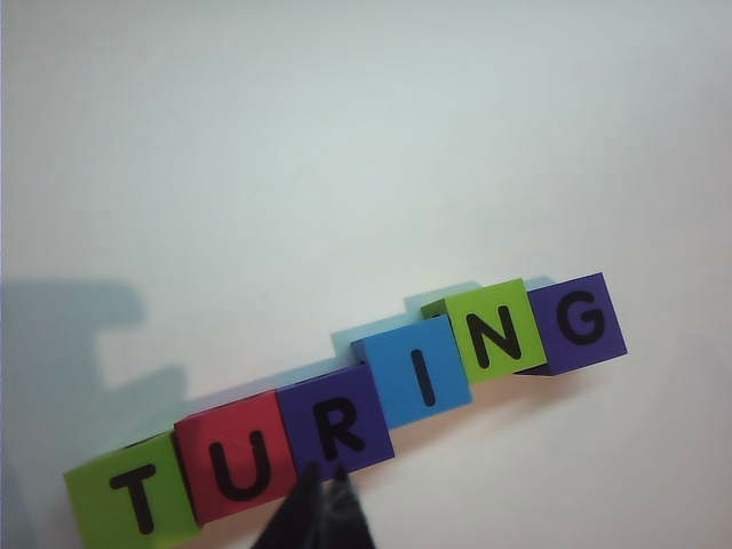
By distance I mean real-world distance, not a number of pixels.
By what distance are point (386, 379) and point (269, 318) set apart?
0.290 feet

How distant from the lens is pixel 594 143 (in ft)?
1.258

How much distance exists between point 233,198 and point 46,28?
0.160 meters

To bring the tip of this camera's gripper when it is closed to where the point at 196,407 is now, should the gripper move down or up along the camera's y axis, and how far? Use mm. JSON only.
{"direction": "down", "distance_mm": 39}

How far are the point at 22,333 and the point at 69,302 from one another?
0.029m

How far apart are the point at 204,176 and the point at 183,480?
18.0 cm

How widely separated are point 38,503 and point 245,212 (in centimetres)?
20.0

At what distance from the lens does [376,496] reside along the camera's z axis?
315mm

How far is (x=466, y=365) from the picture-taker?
28.6 centimetres

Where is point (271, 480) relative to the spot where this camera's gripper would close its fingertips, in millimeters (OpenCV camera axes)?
(-43, 64, 164)

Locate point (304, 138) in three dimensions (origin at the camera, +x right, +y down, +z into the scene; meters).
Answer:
(-0.047, -0.091, 0.345)

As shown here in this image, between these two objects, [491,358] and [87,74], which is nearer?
[491,358]

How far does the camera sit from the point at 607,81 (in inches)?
15.54

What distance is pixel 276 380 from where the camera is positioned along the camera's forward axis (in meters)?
0.316

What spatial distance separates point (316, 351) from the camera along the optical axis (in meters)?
0.323

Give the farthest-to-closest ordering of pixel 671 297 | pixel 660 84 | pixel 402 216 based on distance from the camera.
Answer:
pixel 660 84 > pixel 671 297 > pixel 402 216

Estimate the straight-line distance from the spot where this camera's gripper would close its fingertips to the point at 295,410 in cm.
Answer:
17.7

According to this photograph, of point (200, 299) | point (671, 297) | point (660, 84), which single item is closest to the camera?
point (200, 299)

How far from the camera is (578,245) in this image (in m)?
0.367

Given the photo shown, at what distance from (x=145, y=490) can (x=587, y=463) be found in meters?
0.266

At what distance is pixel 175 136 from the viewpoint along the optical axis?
0.330 m

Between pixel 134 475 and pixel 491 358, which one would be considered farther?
pixel 491 358

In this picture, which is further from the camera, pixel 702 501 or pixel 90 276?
pixel 702 501

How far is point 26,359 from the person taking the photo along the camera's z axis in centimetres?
29.5

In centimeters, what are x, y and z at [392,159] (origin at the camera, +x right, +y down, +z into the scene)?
(1.2, -7.9, 35.3)

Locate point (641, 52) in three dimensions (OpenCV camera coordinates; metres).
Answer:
(0.206, -0.174, 0.405)

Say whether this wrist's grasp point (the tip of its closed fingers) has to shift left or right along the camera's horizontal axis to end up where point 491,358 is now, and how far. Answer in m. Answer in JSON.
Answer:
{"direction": "right", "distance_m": 0.074}
